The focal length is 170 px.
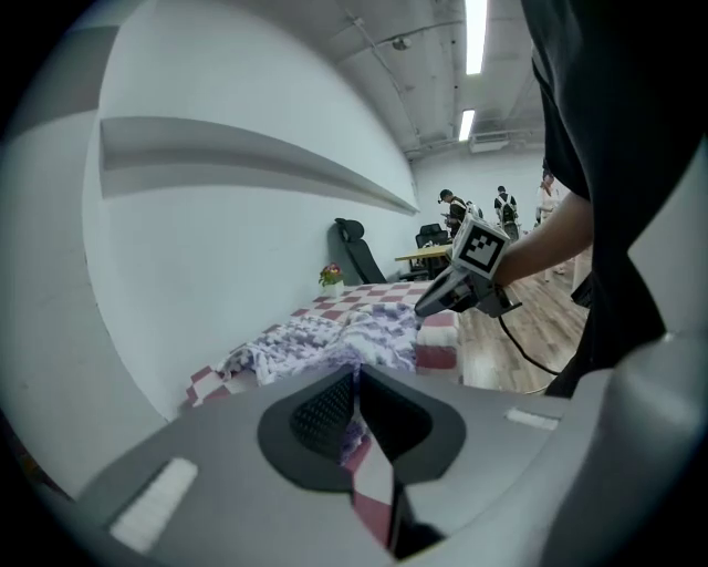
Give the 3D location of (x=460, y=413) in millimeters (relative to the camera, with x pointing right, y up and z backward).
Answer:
(44, -54, -51)

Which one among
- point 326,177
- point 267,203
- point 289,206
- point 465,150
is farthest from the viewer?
point 465,150

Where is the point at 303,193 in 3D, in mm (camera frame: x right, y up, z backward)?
(-278, 503, -860)

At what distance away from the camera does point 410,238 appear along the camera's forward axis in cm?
330.1

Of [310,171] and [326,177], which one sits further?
[326,177]

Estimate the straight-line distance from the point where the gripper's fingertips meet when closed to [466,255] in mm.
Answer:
199

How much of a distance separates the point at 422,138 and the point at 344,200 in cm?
365.1

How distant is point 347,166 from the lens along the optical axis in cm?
99.4

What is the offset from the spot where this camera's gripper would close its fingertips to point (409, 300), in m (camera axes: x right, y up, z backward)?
(0.187, -0.010, -0.445)

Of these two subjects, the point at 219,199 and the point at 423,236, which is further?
the point at 423,236

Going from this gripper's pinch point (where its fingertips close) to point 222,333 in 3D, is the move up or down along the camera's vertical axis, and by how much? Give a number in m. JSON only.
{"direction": "down", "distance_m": 0.122}

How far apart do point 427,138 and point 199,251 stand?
15.624ft

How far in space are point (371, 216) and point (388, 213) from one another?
0.68 meters

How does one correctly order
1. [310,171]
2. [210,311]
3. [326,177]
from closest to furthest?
1. [210,311]
2. [310,171]
3. [326,177]

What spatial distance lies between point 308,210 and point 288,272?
1.268 feet

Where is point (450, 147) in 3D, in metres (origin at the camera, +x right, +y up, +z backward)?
(2.600, 3.573, -3.353)

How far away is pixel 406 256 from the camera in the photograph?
5.525ft

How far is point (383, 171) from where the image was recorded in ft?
5.70

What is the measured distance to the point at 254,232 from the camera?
1.996 feet

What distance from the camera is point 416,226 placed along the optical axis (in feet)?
13.36

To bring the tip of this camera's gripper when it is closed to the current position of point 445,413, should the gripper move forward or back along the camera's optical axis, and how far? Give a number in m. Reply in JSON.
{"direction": "back", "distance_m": 0.057}

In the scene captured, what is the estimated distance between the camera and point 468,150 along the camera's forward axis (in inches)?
124.43

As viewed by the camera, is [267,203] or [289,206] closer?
[267,203]

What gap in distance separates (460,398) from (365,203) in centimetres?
171.9

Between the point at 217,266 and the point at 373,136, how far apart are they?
213.0 cm

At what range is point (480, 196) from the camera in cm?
337.2

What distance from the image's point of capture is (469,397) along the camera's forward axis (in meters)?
0.06
